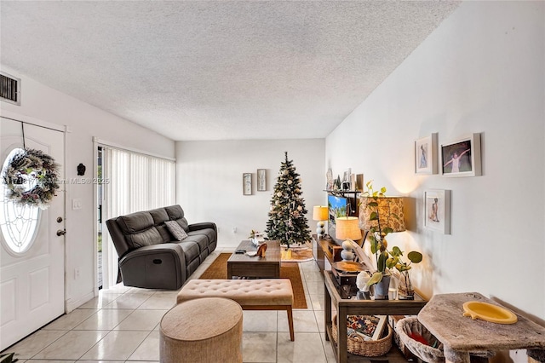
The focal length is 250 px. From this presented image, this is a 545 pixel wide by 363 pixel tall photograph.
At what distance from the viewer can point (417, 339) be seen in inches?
65.1

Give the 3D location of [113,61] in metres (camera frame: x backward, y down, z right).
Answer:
(-2.23, -1.05, -1.39)

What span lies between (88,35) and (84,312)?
3.00 metres

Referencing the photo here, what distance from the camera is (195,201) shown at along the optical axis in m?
6.31

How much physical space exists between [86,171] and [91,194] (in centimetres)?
32

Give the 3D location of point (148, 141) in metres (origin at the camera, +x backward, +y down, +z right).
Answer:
(-5.01, -0.78, -2.44)

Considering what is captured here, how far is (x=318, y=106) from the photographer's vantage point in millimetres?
3596

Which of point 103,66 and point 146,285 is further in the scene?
point 146,285

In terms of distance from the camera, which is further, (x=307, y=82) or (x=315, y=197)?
(x=315, y=197)

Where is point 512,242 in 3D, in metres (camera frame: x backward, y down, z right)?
(-1.21, 0.29, 1.14)

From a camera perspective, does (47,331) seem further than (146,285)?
No

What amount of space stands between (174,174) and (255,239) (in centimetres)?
316

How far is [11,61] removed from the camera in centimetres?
224

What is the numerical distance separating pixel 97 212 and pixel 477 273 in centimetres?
414

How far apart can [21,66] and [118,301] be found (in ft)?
9.20

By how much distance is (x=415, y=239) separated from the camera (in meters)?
2.05

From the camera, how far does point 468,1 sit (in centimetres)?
148

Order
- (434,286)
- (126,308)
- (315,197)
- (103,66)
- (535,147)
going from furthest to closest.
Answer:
(315,197) > (126,308) > (103,66) > (434,286) > (535,147)

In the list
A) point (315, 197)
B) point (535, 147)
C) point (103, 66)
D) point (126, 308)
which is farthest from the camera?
point (315, 197)

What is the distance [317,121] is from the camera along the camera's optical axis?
4457 mm

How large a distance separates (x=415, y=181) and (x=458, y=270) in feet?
2.40

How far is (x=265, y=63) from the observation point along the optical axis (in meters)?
2.29

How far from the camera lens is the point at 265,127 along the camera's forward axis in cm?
487
